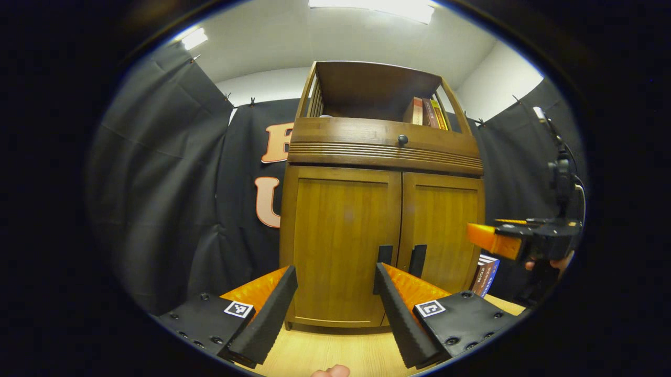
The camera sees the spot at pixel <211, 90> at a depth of 26.6 inches.
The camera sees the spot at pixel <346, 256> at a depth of 14.1 inches.
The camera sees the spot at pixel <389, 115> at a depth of 33.7 inches.
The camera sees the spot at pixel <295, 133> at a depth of 16.5 inches.
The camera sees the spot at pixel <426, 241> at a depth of 14.2 inches.
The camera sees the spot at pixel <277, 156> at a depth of 36.1 inches.
